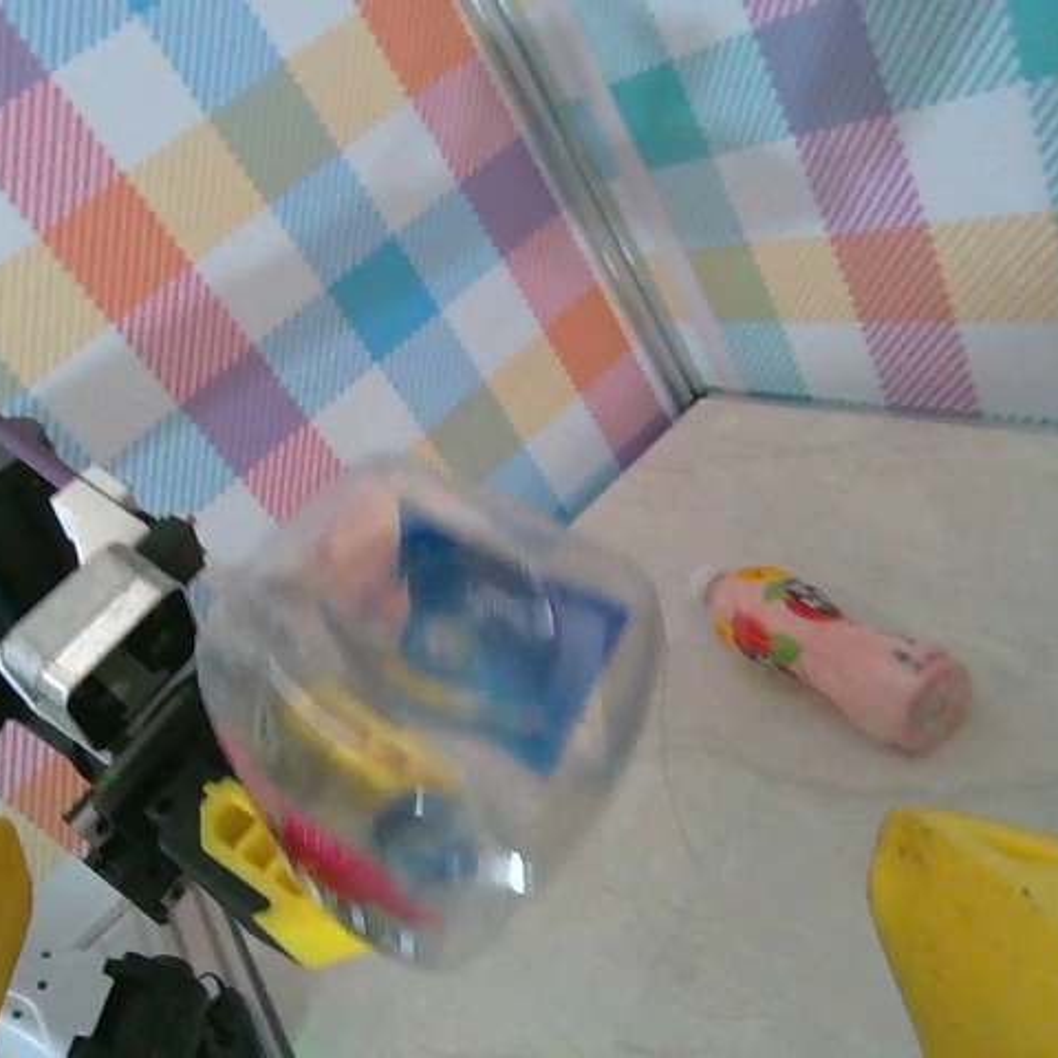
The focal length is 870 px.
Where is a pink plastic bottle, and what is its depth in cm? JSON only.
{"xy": [900, 688], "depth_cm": 48.9}
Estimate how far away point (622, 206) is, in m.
0.895
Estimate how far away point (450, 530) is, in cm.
11.3
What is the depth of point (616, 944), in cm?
52.9
